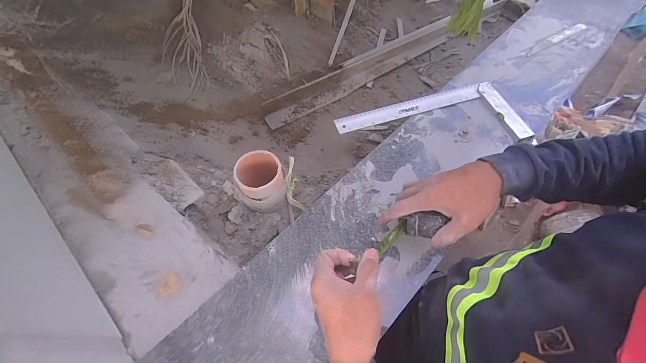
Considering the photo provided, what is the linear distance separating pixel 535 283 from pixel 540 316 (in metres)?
0.038

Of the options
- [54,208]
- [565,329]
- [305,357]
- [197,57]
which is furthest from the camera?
[197,57]

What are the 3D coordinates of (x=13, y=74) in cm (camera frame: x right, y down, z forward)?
(-75.1, -26.0, 70.4)

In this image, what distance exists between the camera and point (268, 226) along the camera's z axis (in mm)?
555

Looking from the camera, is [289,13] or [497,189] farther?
[289,13]

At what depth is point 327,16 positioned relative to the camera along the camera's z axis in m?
0.861

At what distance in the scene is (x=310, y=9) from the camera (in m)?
0.828

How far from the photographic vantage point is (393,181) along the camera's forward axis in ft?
1.727

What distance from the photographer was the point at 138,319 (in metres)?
0.437

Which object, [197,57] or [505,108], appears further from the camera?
[197,57]

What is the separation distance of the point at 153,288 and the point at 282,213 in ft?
0.799

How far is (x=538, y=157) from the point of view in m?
0.349

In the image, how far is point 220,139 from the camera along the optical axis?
71.2 cm

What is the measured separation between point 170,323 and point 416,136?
1.747ft

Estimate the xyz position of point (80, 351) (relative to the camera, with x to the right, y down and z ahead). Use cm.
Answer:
(-27.5, 19.3, 32.9)

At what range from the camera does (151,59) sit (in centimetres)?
88.8

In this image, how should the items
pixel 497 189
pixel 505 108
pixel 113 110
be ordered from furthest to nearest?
pixel 113 110 > pixel 505 108 > pixel 497 189

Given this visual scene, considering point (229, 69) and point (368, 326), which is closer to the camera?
point (368, 326)

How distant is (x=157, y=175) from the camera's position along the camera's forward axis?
569 millimetres

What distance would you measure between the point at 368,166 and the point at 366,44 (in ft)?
1.813

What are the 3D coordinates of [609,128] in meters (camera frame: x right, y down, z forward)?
(1.969, -0.363, 1.995)

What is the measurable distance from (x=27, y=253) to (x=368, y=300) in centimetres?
51.1

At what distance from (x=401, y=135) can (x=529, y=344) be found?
41.7 cm
